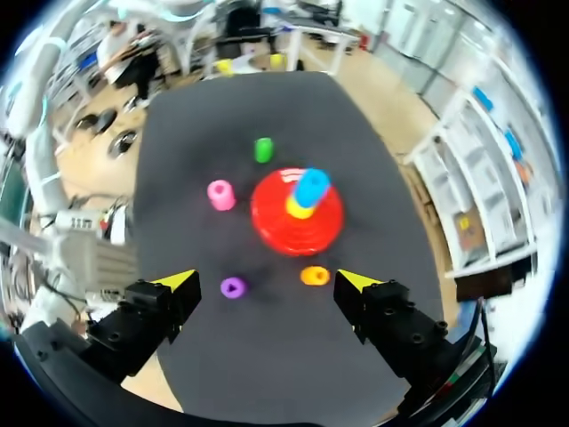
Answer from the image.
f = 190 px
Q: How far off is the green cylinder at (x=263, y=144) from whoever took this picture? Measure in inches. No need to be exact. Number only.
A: 14
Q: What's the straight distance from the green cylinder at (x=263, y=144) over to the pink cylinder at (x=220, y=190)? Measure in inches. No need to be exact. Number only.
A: 5
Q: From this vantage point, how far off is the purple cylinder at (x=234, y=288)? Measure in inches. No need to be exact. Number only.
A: 10
